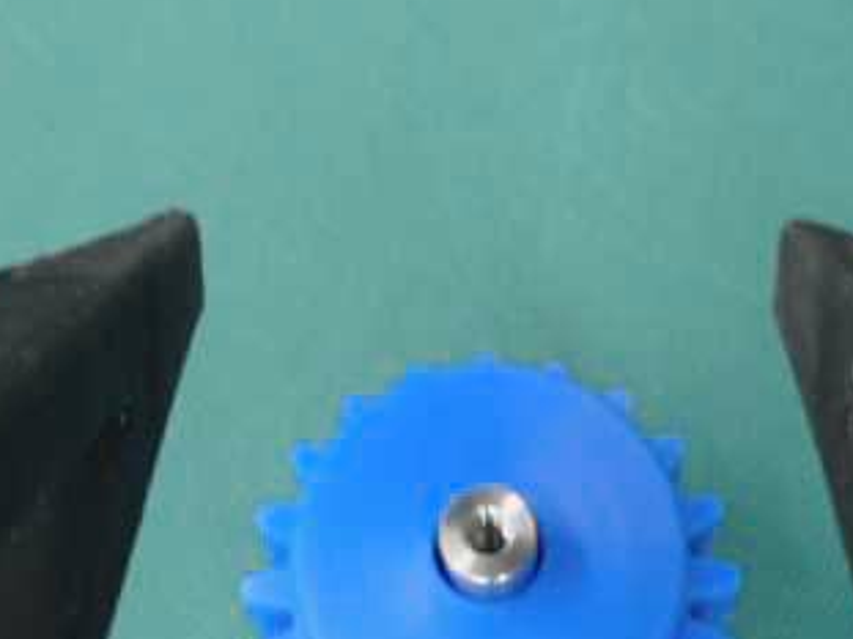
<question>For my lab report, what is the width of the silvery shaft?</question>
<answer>To fit around the silvery shaft, the fingers should spread 1.3 cm.</answer>
